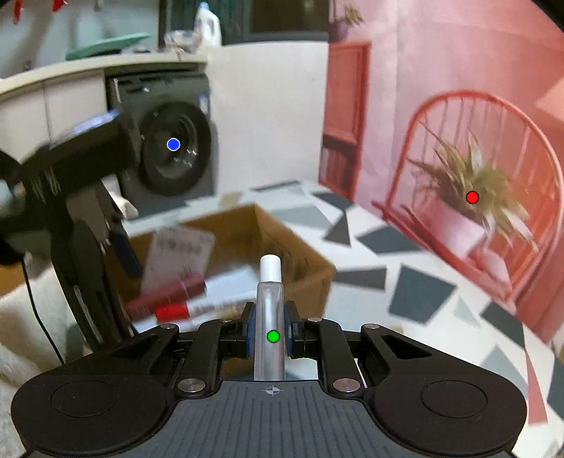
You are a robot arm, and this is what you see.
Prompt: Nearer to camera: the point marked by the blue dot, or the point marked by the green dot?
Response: point marked by the green dot

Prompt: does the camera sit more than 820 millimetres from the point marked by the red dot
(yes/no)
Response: No.

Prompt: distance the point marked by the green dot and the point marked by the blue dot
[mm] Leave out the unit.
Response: 1403

